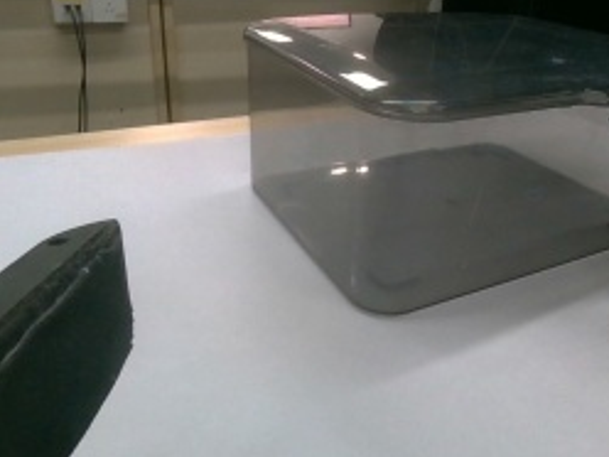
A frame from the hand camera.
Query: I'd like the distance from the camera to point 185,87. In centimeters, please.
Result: 152.7 centimeters
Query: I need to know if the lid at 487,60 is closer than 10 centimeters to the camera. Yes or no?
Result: no
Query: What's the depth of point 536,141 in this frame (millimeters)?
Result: 229 millimeters
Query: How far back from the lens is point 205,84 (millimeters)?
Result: 1549 millimeters
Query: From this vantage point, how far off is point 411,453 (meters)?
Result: 0.185 meters
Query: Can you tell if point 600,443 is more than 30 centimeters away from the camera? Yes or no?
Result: no
